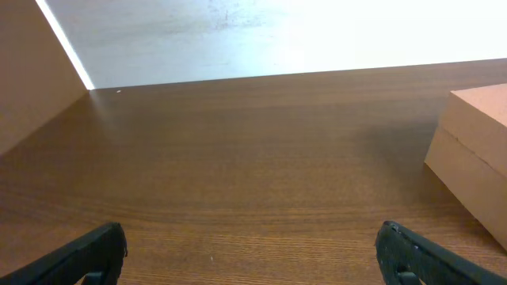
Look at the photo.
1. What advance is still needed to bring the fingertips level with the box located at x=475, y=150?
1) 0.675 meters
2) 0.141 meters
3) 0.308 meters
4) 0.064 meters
2)
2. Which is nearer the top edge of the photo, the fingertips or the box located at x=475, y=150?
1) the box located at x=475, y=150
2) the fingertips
1)
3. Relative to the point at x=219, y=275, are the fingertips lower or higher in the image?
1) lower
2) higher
2)
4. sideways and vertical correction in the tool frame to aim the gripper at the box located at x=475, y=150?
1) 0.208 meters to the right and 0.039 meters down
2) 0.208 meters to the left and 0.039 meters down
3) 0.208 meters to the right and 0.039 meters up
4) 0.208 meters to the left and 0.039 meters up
1)
